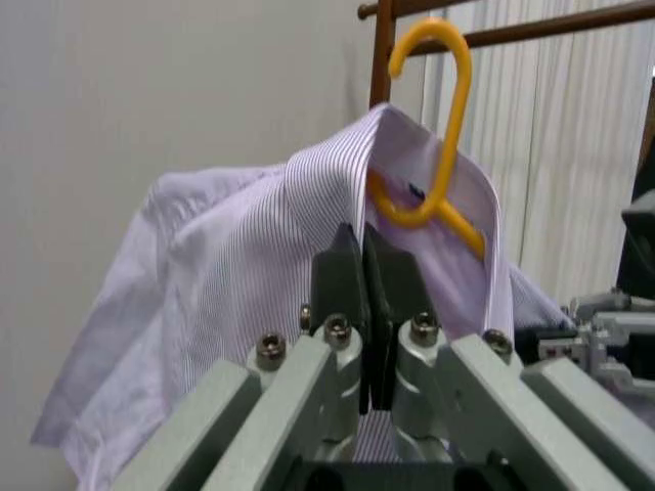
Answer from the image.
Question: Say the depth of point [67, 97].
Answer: I'd say 454 mm.

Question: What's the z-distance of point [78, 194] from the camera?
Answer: It's 480 mm away.

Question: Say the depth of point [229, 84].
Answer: Its depth is about 620 mm.

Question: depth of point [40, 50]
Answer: It's roughly 425 mm from the lens.

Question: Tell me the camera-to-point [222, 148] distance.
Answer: It's about 628 mm away.

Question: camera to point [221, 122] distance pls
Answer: Depth: 619 mm.

